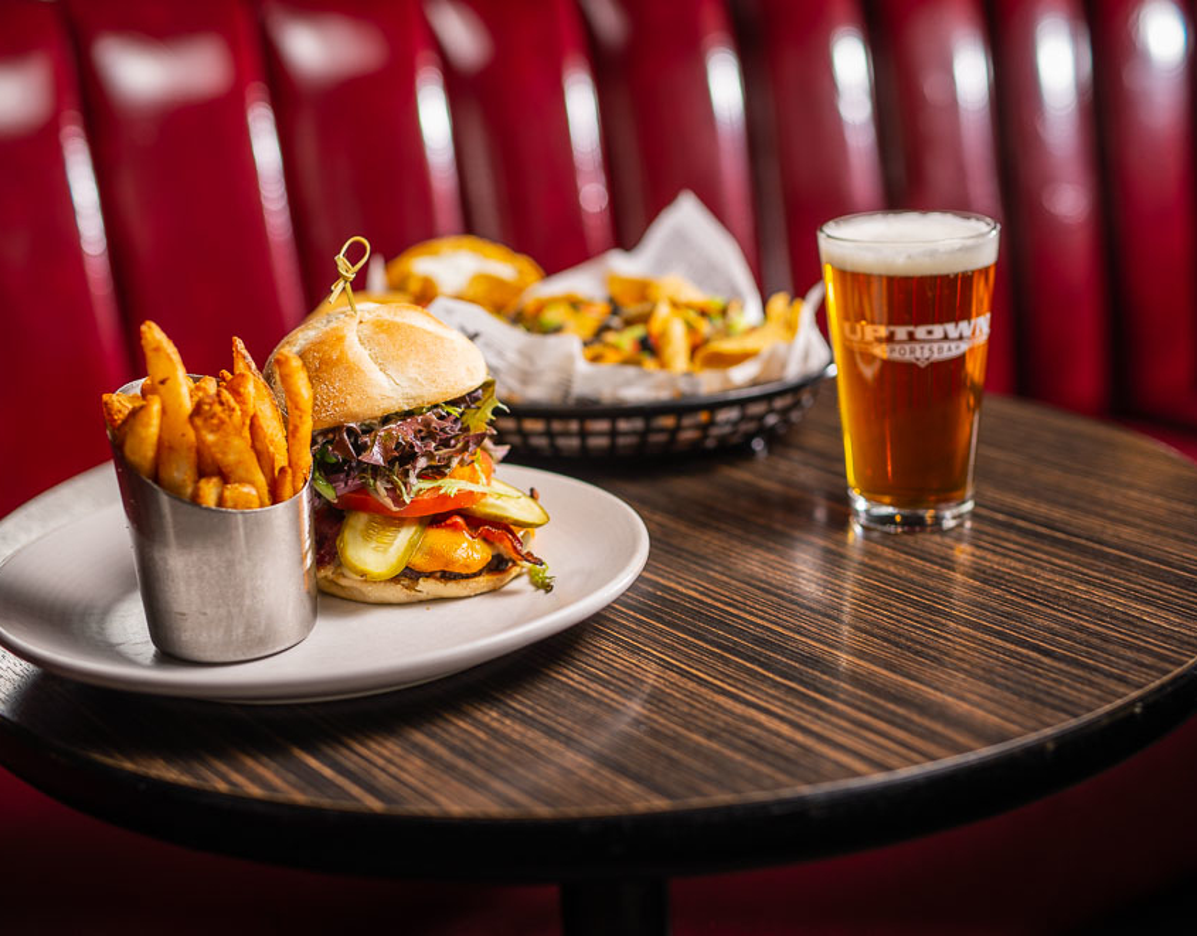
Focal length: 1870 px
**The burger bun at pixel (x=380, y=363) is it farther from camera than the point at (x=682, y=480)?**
no

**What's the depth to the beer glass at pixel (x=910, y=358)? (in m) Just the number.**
0.869

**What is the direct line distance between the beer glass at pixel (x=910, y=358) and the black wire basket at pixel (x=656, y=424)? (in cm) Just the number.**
14.4

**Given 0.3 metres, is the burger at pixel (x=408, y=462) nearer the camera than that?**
no

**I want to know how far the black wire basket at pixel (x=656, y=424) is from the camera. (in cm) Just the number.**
95.1

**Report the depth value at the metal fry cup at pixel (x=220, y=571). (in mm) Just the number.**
725

